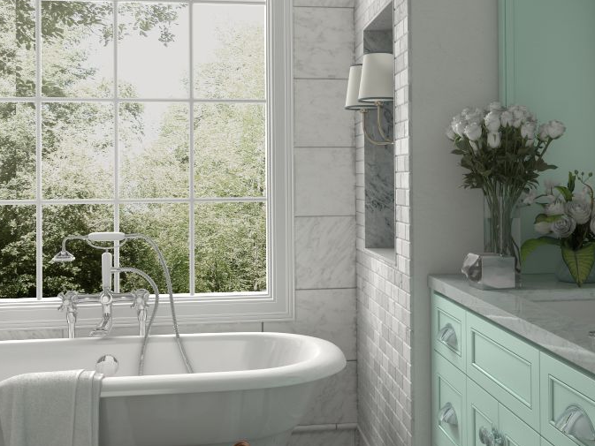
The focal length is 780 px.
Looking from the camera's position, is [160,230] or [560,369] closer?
[560,369]

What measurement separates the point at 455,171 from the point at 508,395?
1.05 m

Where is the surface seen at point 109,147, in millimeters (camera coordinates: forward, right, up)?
(9029, -2142, 872)

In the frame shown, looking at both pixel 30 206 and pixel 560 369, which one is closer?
pixel 560 369

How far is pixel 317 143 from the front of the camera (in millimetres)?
4137

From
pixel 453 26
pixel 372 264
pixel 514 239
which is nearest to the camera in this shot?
pixel 514 239

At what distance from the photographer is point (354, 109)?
12.4ft

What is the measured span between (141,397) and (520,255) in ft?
4.98

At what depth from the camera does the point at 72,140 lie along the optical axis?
8990 millimetres

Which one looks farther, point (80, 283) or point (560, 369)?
point (80, 283)

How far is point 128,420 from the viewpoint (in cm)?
309

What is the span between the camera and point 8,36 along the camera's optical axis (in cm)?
886

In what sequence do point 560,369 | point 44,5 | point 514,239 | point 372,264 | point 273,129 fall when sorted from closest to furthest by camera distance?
point 560,369
point 514,239
point 372,264
point 273,129
point 44,5

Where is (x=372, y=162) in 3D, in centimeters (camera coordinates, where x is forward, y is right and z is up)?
(389, 38, 30)

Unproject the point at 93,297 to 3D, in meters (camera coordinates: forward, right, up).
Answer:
(3.90, -0.99, -0.36)

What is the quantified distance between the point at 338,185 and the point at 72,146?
5.61m

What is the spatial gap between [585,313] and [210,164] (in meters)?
6.92

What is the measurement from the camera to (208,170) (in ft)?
30.0

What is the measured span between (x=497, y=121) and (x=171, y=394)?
1598mm

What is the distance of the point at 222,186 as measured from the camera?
9.18 metres

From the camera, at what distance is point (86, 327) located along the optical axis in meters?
4.07

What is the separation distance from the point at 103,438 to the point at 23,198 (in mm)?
6422

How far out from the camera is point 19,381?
2.96 metres
